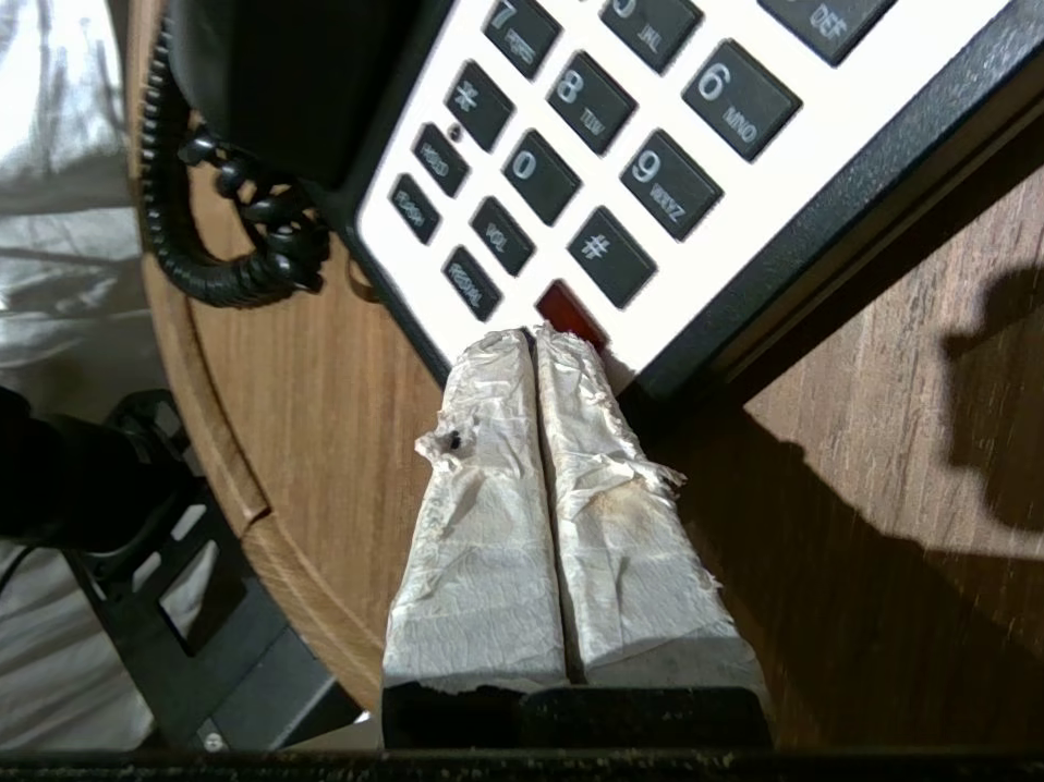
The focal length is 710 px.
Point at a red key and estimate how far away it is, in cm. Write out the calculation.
Pixel: (570, 310)
Endpoints: (544, 291), (603, 350)
Size in pixels = √((603 − 544)² + (350 − 291)²) = 83 px
True size ≈ 1.5 cm
Depth = focal length × true size ÷ size in pixels = 710 × 1.5 ÷ 83 = 12.8 cm
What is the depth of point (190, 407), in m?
0.26
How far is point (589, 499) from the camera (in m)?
0.09
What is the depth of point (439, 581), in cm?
7.7
